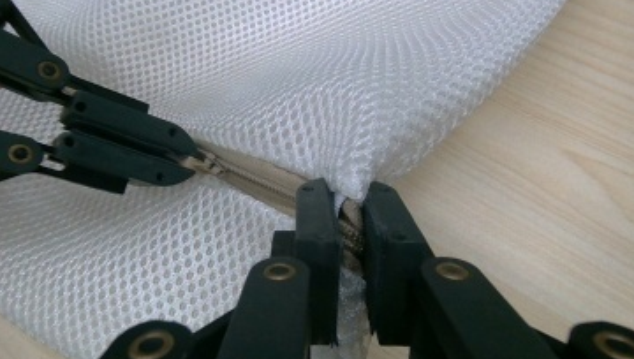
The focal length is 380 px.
[INFO] distance from camera to point (423, 224): 6.7 inches
[INFO] camera range to point (631, 175): 6.9 inches
[INFO] Euclidean distance point (90, 48) to point (43, 219): 3.6 inches
[INFO] point (483, 256) distance from lens: 6.5 inches
